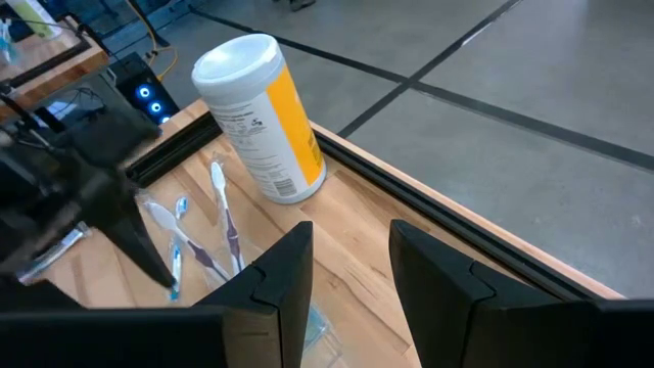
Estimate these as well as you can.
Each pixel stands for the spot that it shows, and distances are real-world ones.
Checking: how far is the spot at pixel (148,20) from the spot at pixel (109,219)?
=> 416.2 cm
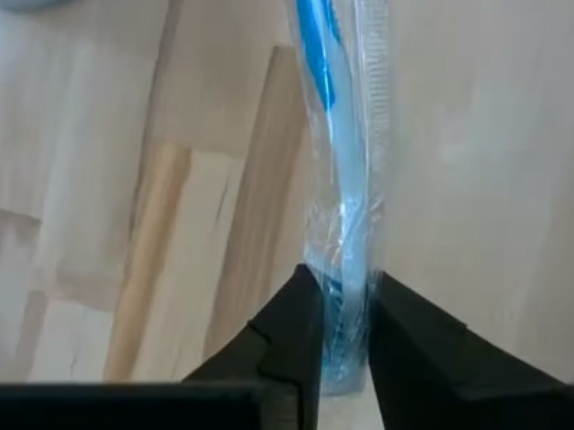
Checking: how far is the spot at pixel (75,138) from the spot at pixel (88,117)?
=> 1.2 cm
